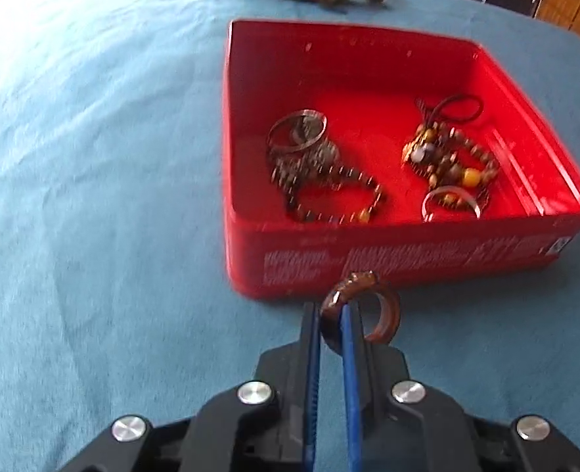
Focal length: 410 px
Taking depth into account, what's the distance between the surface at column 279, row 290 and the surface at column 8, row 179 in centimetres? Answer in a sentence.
Measured in 3D, the distance from the surface at column 279, row 290 to the surface at column 8, row 179 is 24.4 cm.
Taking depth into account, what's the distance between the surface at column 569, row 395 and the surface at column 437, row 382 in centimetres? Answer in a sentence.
Measured in 3D, the distance from the surface at column 569, row 395 to the surface at column 437, row 382 is 10.5 cm.
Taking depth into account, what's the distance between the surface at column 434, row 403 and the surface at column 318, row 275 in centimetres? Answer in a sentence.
Measured in 3D, the distance from the surface at column 434, row 403 to the surface at column 318, row 275 is 15.7 cm.
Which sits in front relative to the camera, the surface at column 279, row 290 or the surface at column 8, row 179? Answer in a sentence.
Between the surface at column 279, row 290 and the surface at column 8, row 179, the one that comes first in depth is the surface at column 279, row 290.
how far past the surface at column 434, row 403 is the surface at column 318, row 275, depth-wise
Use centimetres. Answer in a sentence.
The extra depth of the surface at column 318, row 275 over the surface at column 434, row 403 is 15.6 cm.
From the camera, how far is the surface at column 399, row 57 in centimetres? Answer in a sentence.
Seen from the camera, the surface at column 399, row 57 lies at a depth of 36.6 cm.
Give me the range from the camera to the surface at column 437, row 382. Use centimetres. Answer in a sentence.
The estimated depth of the surface at column 437, row 382 from the camera is 21.7 cm.
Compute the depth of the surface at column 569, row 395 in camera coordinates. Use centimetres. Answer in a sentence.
The camera depth at the surface at column 569, row 395 is 21.1 cm.
